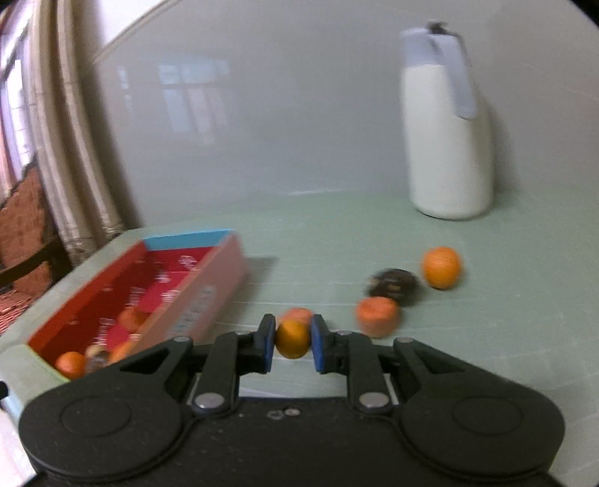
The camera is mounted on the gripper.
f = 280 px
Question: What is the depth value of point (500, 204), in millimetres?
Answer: I'd say 337 mm.

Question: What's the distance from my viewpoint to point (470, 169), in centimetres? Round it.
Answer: It's 29 cm away.

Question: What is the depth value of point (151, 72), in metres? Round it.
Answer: Close to 0.48 m.

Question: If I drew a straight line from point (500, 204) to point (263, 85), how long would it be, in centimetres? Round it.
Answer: About 45 cm.

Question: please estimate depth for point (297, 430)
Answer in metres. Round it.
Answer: Around 0.05 m.

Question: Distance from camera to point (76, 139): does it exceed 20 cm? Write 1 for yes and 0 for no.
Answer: 1

